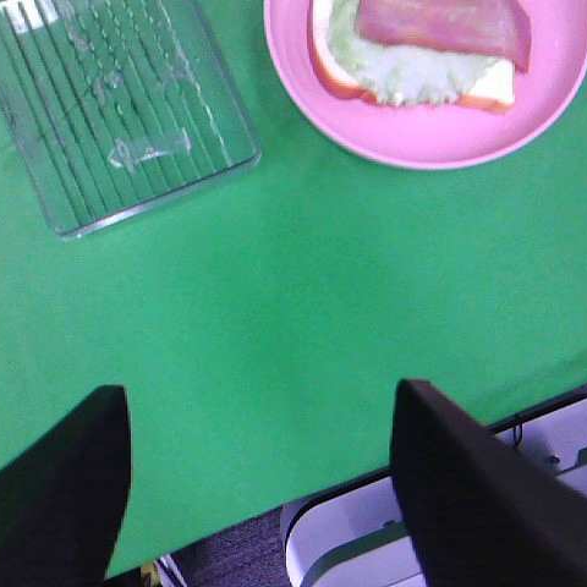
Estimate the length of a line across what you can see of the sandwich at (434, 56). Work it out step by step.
Real size ~ 14.0 cm
Edge pixels: (311, 56), (528, 56)
Size in the image = 528 - 311 = 217 px
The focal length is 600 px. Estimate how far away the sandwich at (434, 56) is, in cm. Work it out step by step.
Depth = focal length * real size / size in the image = 600 * 14.0 / 217 = 38.7 cm
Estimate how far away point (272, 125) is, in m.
0.41
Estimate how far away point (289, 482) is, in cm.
39.1
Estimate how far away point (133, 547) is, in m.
0.39
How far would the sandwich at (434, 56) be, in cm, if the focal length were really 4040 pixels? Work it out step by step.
Depth = focal length * real size / size in the image = 4040 * 14.0 / 217 = 260.6 cm
